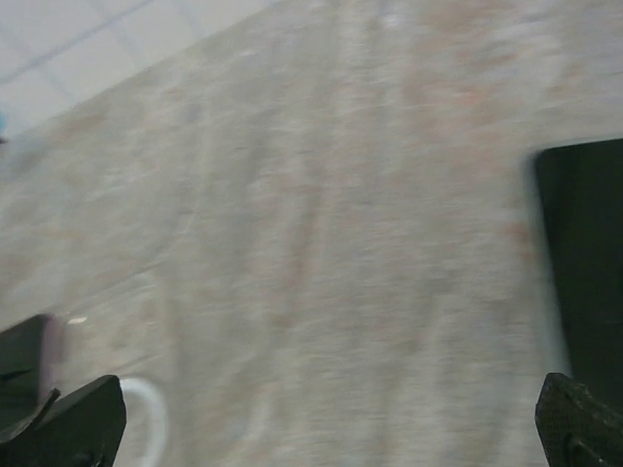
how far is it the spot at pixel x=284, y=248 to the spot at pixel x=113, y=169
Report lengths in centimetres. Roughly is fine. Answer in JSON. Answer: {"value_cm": 17}
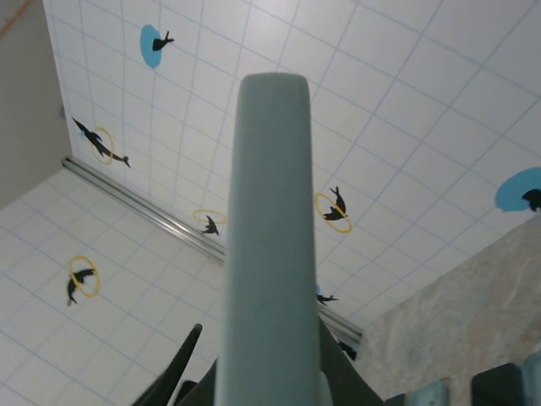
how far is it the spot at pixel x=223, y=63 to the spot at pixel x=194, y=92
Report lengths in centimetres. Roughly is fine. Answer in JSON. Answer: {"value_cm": 10}
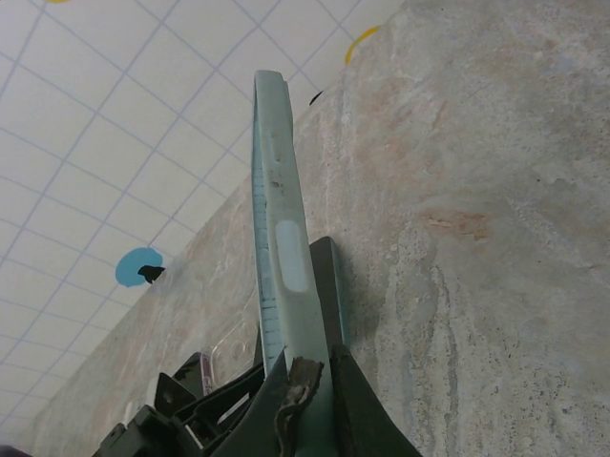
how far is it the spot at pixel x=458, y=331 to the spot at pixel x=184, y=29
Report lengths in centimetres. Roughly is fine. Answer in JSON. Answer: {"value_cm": 42}
